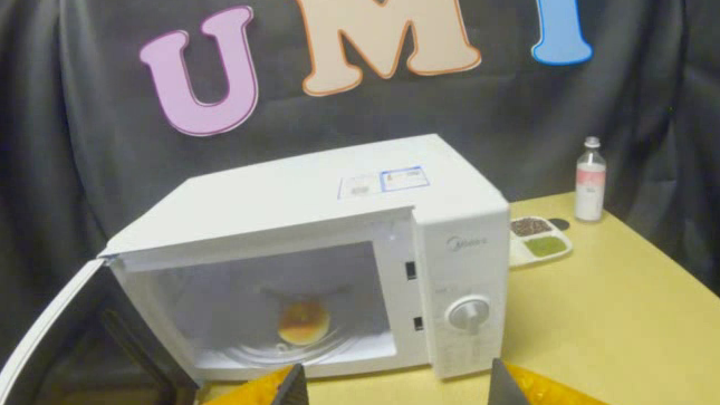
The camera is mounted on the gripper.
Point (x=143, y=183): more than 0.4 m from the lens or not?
Yep
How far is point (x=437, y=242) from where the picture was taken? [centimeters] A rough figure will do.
Roughly 29 cm
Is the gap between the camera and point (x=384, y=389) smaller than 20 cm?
Nope
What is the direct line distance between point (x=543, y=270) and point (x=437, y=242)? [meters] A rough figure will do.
Roughly 0.36 m
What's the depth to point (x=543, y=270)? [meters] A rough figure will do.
Roughly 0.53 m
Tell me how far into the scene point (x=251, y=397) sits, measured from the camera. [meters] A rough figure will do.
Roughly 0.11 m
